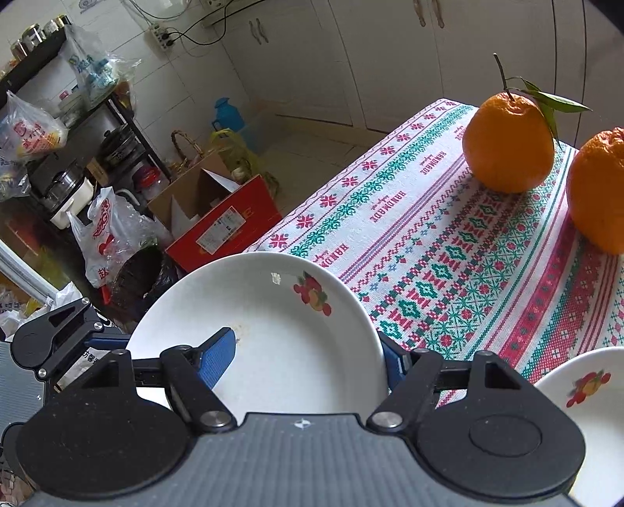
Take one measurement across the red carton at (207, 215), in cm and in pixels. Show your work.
Physical size ≈ 26.9 cm
Edge pixels: (173, 242), (260, 176)
Size in pixels = √((260 - 173)² + (242 - 176)²) = 109 px
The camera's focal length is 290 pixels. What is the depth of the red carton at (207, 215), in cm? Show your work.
Depth = focal length × physical size / size in pixels = 290 × 26.9 / 109 = 71.6 cm
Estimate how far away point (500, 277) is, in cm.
15.8
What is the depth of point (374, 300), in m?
0.183
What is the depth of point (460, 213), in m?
0.197
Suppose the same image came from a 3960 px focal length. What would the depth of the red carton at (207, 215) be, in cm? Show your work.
Depth = focal length × physical size / size in pixels = 3960 × 26.9 / 109 = 977.3 cm
